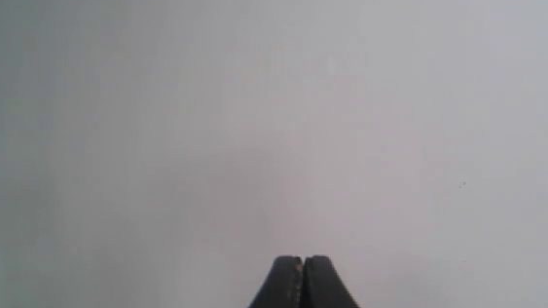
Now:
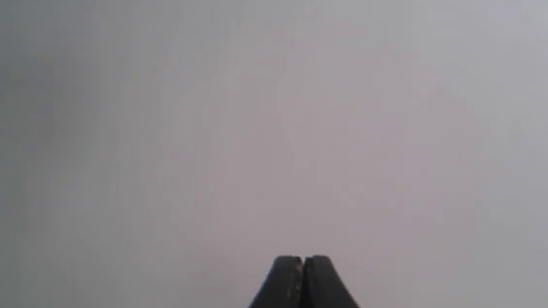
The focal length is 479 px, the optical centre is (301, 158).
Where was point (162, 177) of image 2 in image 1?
[357, 257]
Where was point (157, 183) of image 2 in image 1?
[353, 262]
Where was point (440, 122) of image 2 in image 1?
out of view
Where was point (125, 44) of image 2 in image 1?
[310, 139]
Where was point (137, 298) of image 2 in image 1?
out of view
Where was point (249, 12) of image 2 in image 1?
[417, 91]
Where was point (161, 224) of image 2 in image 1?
[362, 301]
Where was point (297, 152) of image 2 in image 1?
[487, 224]
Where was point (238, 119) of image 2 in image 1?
[421, 196]
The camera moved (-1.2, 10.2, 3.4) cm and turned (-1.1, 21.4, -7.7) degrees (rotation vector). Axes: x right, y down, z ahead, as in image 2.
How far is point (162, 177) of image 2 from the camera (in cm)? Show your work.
Same point in image 1: (357, 257)
Lens distortion: small
Corrected for the turn = (357, 257) rotated by (1.1, -21.4, 7.7) degrees = (162, 245)
Shift in y = 245 − 177 = 68 px
Pixels from centre = 245 − 158 = 87 px
Depth = (focal length × move down − pixels from centre × move ahead) ÷ shift = (479 × 10.2 − 87 × 3.4) ÷ 68 = (4885.8 − 295.8) ÷ 68 = 4590 ÷ 68 = 67.5 cm
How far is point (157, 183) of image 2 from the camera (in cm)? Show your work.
Same point in image 1: (353, 262)
Lens distortion: small
Corrected for the turn = (353, 262) rotated by (1.1, -21.4, 7.7) degrees = (157, 250)
Shift in y = 250 − 183 = 67 px
Pixels from centre = 250 − 158 = 92 px
Depth = (focal length × move down − pixels from centre × move ahead) ÷ shift = (479 × 10.2 − 92 × 3.4) ÷ 67 = (4885.8 − 312.8) ÷ 67 = 4573 ÷ 67 = 68.3 cm
